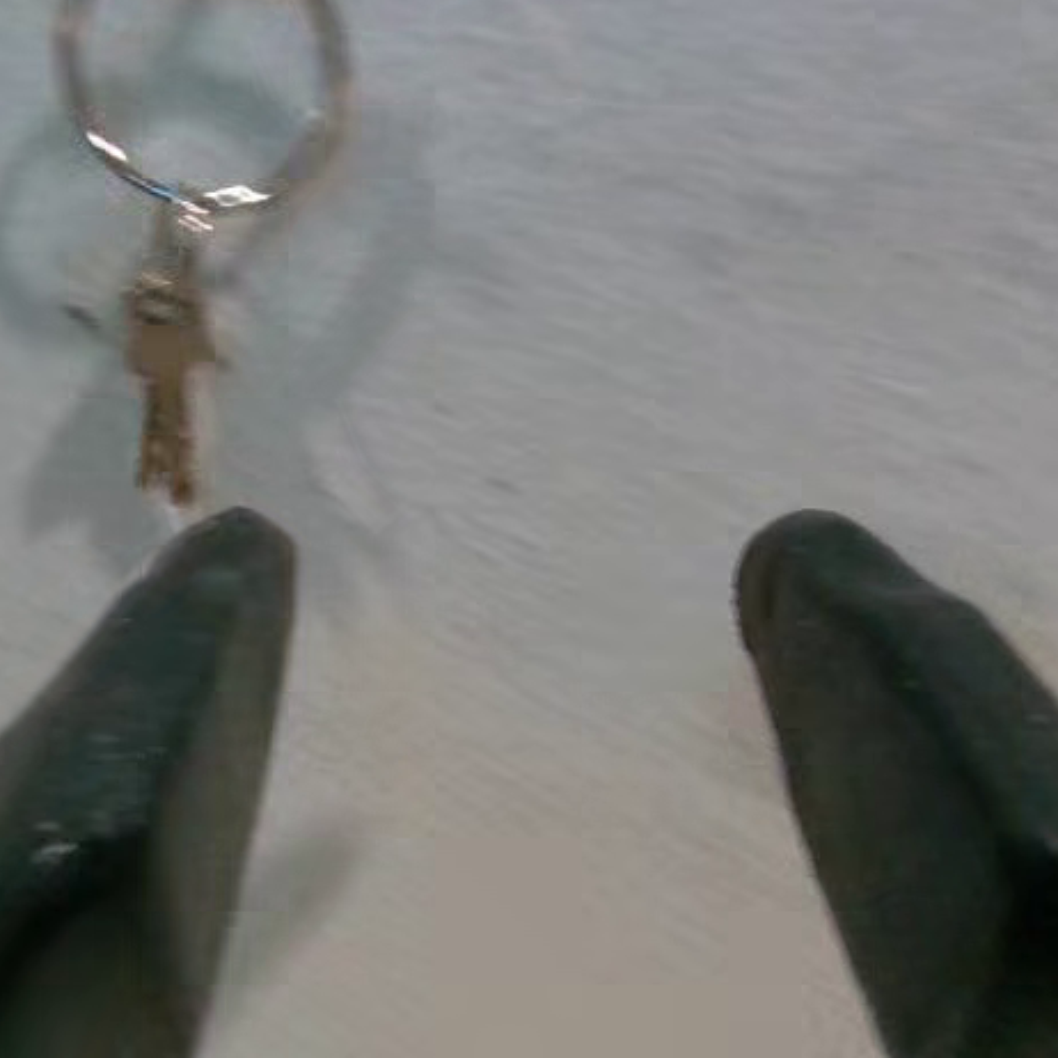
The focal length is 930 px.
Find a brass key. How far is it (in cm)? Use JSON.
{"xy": [168, 342], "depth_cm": 15.6}
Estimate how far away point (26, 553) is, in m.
0.182
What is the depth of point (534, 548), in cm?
15.4
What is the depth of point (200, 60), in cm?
13.9
